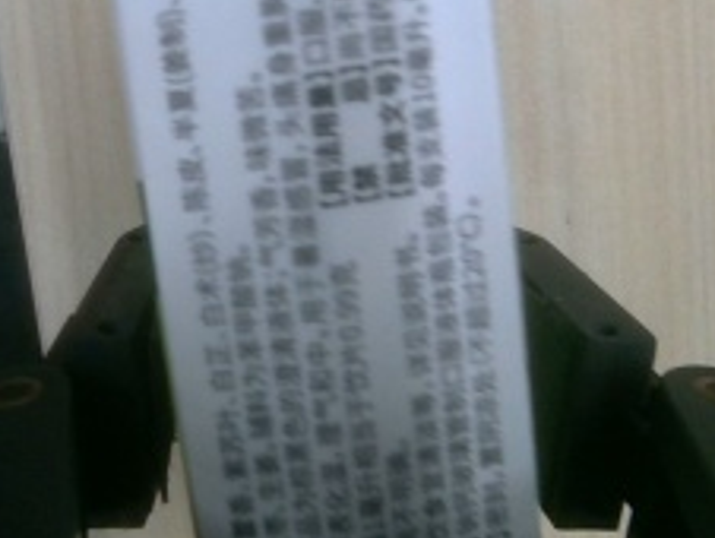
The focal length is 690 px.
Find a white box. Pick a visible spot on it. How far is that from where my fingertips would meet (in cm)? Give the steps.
Where the fingertips would meet: at (315, 277), depth: about 11.2 cm
White box: at (311, 162), depth: about 5.0 cm
Ahead = object depth - fingertip depth = 5.0 - 11.2 = -6.2 cm
Right of the fingertips: about -0.5 cm
Down from the fingertips: about -1.3 cm
Total distance = sqrt(ahead^2 + right^2 + down^2) = sqrt((-6.2)^2 + (-0.5)^2 + (-1.3)^2) = 6.4 cm
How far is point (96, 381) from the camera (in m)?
0.075
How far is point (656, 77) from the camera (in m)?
0.141
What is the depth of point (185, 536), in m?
0.154
